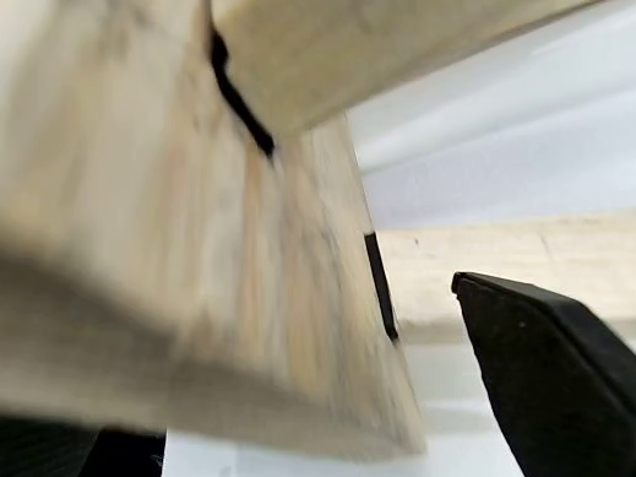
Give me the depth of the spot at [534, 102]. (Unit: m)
0.192 m

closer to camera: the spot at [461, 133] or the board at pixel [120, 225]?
the board at pixel [120, 225]

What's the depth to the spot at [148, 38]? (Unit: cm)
4.5 cm

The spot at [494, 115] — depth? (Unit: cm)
19.5 cm

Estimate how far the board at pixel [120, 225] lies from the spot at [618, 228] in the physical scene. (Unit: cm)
15.8 cm

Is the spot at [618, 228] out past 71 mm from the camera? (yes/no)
yes

